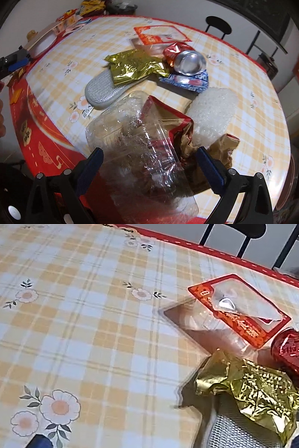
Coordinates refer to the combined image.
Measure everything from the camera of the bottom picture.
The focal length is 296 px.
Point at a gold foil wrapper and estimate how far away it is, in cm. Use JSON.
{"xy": [249, 394], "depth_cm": 30.3}
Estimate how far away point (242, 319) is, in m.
0.392
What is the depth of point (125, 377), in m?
0.319
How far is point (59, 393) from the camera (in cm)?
27.7
